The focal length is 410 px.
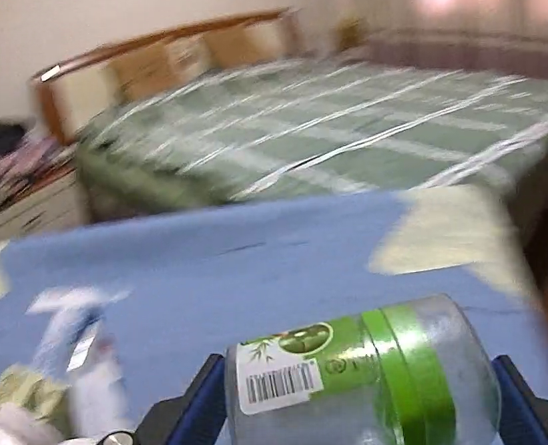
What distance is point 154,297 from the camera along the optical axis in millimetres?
358

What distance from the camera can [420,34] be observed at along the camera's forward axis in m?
2.998

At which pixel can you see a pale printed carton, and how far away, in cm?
(22, 401), 22.6 cm

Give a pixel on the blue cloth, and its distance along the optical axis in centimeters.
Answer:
(241, 267), 36.3 centimeters

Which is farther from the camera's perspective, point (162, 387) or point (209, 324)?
point (209, 324)

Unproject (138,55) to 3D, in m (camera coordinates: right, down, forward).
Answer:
(-0.893, -1.051, 2.354)

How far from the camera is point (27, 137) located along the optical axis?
6.385 ft

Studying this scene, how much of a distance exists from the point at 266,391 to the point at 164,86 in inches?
101.12

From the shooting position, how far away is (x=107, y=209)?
184.9 centimetres

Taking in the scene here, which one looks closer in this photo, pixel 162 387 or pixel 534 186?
pixel 162 387

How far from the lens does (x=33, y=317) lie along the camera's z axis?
0.373m

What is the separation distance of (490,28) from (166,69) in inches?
91.61

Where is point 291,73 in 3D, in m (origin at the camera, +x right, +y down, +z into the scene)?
(0.086, -1.002, 2.649)

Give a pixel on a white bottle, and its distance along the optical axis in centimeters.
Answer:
[95, 386], 24.6 centimeters

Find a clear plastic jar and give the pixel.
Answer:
(363,401)

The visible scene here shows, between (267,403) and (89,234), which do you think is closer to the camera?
(267,403)

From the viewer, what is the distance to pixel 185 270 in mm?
381

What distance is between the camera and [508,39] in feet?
8.081

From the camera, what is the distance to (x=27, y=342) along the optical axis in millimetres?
339

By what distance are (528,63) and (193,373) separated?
3108mm

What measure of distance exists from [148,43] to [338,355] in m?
2.829
